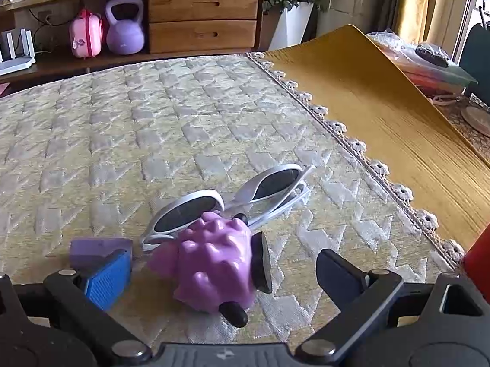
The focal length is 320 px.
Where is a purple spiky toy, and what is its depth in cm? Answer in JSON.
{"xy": [216, 264], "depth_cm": 14.2}
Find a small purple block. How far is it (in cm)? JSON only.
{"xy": [97, 248], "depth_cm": 17.4}
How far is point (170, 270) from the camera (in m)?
0.151
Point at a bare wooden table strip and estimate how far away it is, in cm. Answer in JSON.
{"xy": [383, 113], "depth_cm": 36.6}
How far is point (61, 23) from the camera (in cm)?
140.3
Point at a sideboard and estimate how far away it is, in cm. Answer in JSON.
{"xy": [200, 18], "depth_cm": 132.8}
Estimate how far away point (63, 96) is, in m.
0.349
